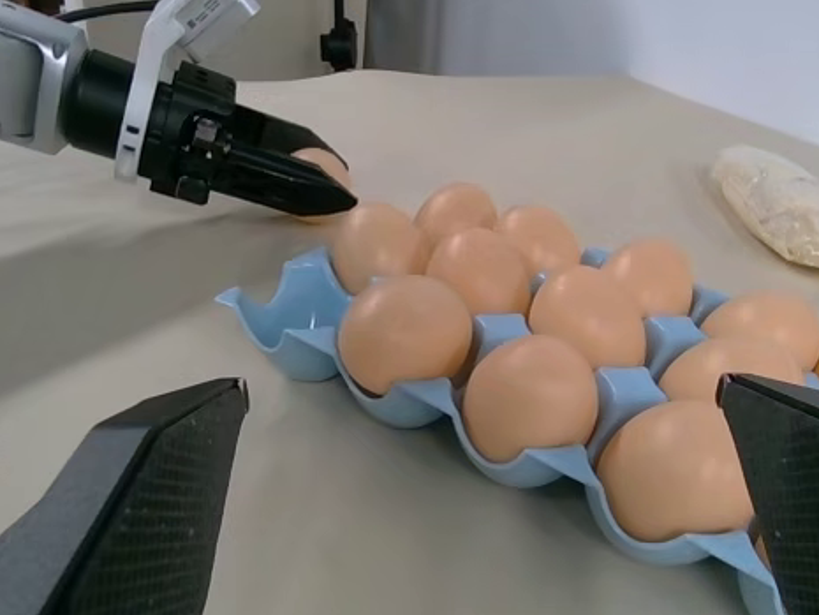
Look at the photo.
A gripper closing on the small smooth tan-orange egg seen at (529, 393) needs an opening of about 43 mm.
